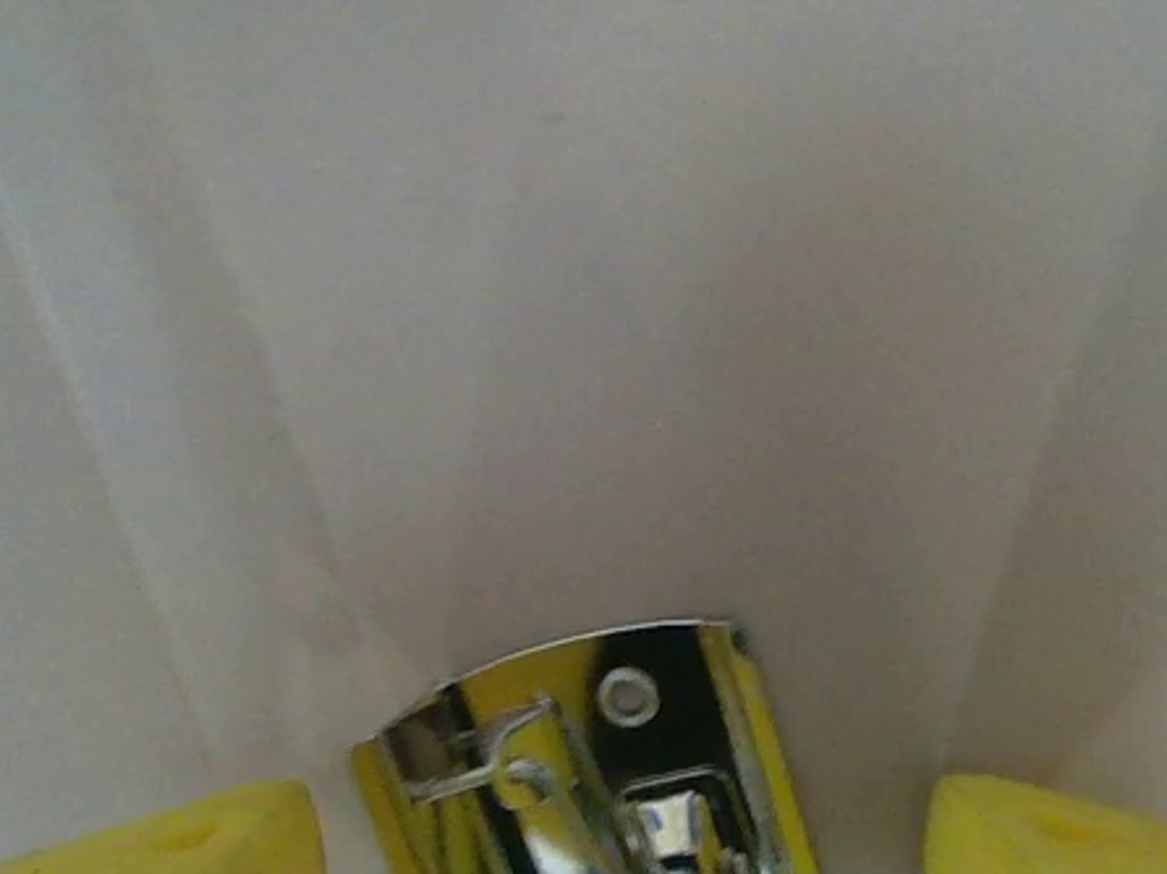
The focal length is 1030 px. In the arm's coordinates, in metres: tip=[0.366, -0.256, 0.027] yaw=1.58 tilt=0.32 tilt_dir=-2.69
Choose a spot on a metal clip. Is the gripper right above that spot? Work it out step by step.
Metal clip: pixel (605, 870)
Where the gripper would land: (628, 812)
Offset right in the image ≈ -0.002 m
Offset up in the image ≈ -0.006 m
Image right, in the arm's axes = (cos(yaw), sin(yaw)) = (cos(1.58), sin(1.58)) = (-0.009, 1.000)
Image up, in the arm's axes = (-sin(yaw), cos(yaw)) = (-1.000, -0.009)
Move = offset right × image right + offset up × image up = -0.002 × (-0.009, 1.000) + (-0.006) × (-1.000, -0.009) = (0.006, -0.002) m
Target = tip + move = (0.366, -0.256) + (0.006, -0.002) = (0.372, -0.258) m
Distance to move = √(0.006² + (-0.002)²) = 0.006 m
Lined up (within 0.02 m)? 0.006 < 0.02, so yes
